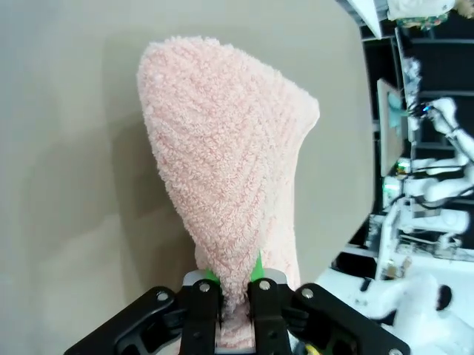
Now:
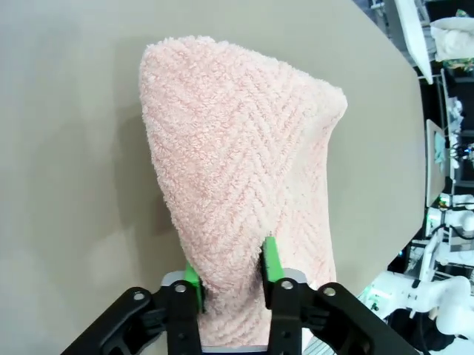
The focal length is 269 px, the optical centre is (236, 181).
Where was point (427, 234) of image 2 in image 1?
[385, 206]
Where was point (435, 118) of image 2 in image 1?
[390, 79]
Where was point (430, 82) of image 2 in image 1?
[379, 37]
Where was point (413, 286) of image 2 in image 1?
[362, 289]
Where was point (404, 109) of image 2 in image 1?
[330, 65]
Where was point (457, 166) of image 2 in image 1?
[416, 128]
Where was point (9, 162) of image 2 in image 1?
out of view
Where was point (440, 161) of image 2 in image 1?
[395, 125]
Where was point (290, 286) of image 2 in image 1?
on the gripper
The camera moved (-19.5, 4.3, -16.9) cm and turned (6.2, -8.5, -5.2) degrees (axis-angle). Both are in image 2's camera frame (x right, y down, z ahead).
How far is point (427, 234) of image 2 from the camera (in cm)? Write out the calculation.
Same point in image 1: (385, 206)
Lens distortion: too large to triangulate
Estimated depth ≈ 156.7 cm
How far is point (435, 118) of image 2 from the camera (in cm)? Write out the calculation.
Same point in image 1: (390, 79)
Lens distortion: too large to triangulate
Estimated depth ≈ 312.3 cm
